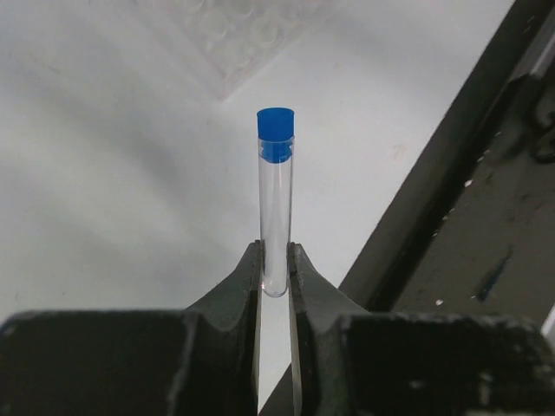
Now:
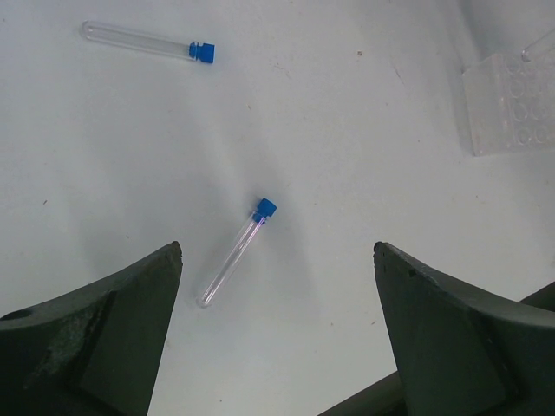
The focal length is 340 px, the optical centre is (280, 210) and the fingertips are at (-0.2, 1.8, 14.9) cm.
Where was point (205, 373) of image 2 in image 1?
out of view
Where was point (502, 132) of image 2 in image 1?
[214, 61]
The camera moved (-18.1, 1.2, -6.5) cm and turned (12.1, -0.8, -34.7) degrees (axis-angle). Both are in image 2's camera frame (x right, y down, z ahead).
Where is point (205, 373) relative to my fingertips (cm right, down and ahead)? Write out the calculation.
Match in image 1: out of view, so can't triangulate
Depth by eye ≈ 23.5 cm
Right of the camera = (x − centre x) × depth / focal length = (205 − 280) × 23.5 / 340 = -5.2 cm
Down from the camera = (y − centre y) × depth / focal length = (373 − 210) × 23.5 / 340 = 11.3 cm
Offset = (right, down, depth) − fingertips = (-5.2, 11.3, 23.5) − (-0.2, 1.8, 14.9) = (-5.0, 9.5, 8.6) cm
Between the fingers? no
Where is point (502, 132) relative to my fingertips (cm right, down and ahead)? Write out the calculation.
Match in image 1: (214, 61)
Lens distortion: small
Corrected for the turn = (214, 61) rotated by (-12.1, 0.8, 34.7) degrees = (293, 128)
Shift in x = 293 − 502 = -209 px
Pixels from centre = 293 − 280 = 13 px
Depth = (focal length × move right − pixels from centre × move ahead) / shift = (340 × (-18.1) − 13 × (-6.5)) / (-209) = (-6154 − (-84.5)) / (-209) = -6069.5 / (-209) = 29.0 cm
Right of the camera ≈ 19.2 cm
Down from the camera ≈ -6.8 cm
Offset = (right, down, depth) − fingertips = (19.2, -6.8, 29.0) − (-0.2, 1.8, 14.9) = (19.4, -8.6, 14.1) cm
Between the fingers? no
